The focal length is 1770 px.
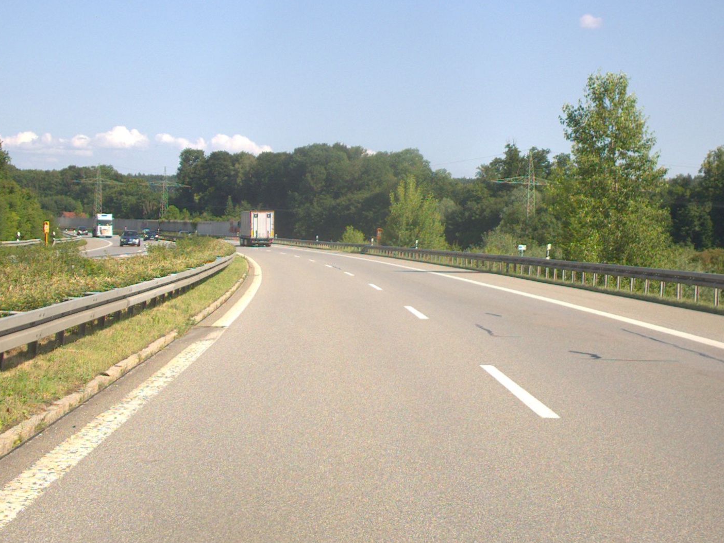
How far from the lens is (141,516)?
9.35m

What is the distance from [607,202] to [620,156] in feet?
6.25

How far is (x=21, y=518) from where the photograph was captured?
368 inches

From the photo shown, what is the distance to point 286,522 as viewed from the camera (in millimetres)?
9157

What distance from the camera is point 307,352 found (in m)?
22.2

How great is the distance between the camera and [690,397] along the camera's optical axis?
649 inches

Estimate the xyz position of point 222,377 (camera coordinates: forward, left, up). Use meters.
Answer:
(18.35, 1.44, -1.09)

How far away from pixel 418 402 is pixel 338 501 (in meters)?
5.95

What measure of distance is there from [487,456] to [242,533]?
3438 mm

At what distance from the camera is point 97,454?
12048 mm

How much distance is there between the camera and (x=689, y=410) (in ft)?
50.1

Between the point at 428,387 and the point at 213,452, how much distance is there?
5340 mm

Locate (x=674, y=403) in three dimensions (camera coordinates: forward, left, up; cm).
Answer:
(1594, -282, -118)

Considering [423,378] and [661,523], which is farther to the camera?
[423,378]

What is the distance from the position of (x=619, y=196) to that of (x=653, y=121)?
10.9 ft

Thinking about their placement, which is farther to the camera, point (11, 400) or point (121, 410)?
point (121, 410)

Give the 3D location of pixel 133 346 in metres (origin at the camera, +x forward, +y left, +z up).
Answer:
(20.94, 2.71, -0.88)

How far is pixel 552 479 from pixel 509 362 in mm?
9607

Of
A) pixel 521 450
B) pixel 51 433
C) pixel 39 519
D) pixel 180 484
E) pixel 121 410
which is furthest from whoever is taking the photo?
pixel 121 410

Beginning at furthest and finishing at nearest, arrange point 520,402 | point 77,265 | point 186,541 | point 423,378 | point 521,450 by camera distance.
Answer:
1. point 77,265
2. point 423,378
3. point 520,402
4. point 521,450
5. point 186,541

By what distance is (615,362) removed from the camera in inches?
821

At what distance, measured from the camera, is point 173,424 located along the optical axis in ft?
45.7
